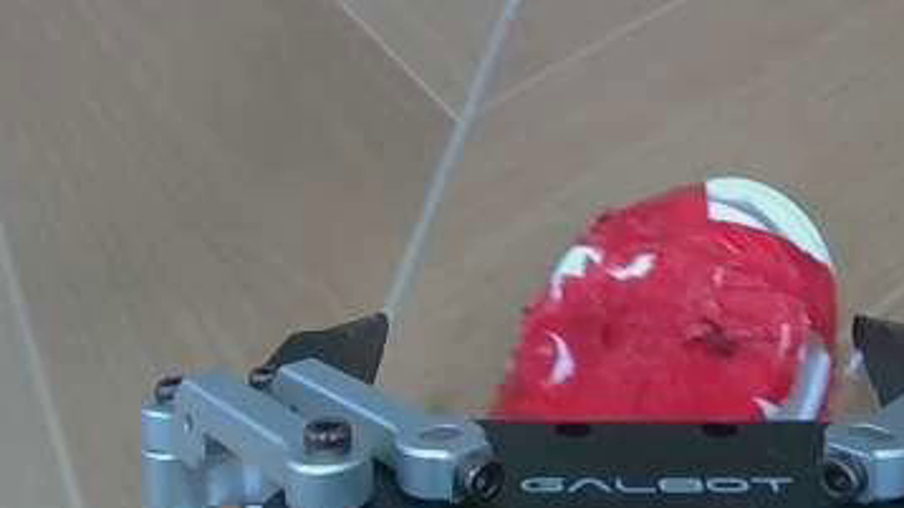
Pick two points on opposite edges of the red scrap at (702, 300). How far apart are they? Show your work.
True size ≈ 6.8 cm
Opposite edges: (536, 300), (839, 300)
Size in the image = 839 - 536 = 303 px
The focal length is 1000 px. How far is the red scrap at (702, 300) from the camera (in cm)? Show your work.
Distance from the camera = focal length × true size / size in the image = 1000 × 6.8 / 303 = 22.4 cm
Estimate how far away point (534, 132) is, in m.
0.32
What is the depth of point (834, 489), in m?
0.12
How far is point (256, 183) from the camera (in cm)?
32.0
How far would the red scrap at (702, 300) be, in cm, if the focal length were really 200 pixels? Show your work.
Distance from the camera = focal length × true size / size in the image = 200 × 6.8 / 303 = 4.5 cm
